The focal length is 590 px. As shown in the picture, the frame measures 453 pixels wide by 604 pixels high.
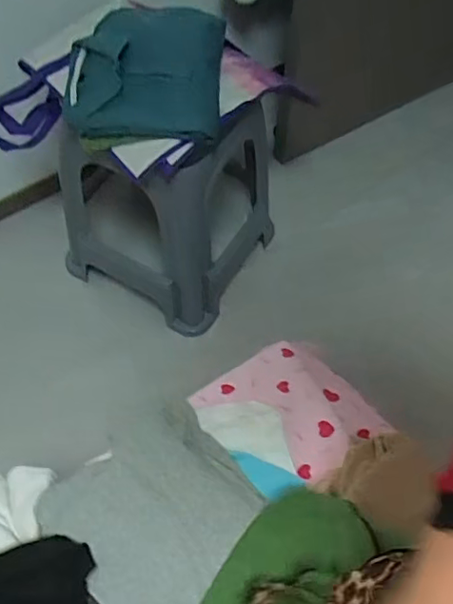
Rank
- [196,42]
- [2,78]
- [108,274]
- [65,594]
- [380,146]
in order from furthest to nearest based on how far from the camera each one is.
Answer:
1. [380,146]
2. [108,274]
3. [2,78]
4. [196,42]
5. [65,594]

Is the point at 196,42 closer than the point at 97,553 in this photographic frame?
No

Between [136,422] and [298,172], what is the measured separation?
1.05m

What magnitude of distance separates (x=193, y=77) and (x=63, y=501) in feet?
2.24

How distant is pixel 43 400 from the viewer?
4.540ft

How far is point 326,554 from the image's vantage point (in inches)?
19.58

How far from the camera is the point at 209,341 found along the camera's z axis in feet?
4.79

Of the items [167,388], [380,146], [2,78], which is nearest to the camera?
[2,78]

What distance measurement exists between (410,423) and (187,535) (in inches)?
32.63

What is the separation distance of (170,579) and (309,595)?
0.18 metres

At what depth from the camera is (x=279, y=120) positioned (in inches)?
61.61

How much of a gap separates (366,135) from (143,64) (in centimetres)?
85.1

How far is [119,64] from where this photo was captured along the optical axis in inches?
38.73

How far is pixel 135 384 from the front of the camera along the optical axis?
4.730ft

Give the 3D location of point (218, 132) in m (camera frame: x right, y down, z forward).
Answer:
(-0.013, -0.275, 1.002)

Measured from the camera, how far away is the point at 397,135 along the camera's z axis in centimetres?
164.1

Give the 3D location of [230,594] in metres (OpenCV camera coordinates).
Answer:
(0.004, 0.273, 0.519)

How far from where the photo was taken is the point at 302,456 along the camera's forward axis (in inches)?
27.68

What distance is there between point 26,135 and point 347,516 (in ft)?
2.77

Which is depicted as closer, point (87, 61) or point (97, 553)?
point (97, 553)

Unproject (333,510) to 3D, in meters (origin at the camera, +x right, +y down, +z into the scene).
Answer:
(0.103, 0.199, 0.540)

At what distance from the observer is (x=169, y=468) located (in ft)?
1.99

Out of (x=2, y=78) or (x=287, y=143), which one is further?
(x=287, y=143)
